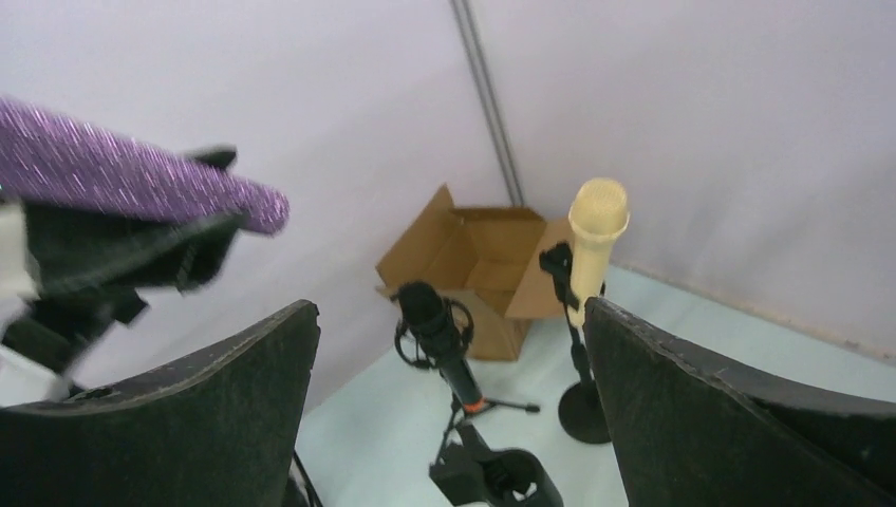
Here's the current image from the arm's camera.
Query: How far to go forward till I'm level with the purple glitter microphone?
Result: 8.5cm.
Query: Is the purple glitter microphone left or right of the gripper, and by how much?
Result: Left: 17.8cm.
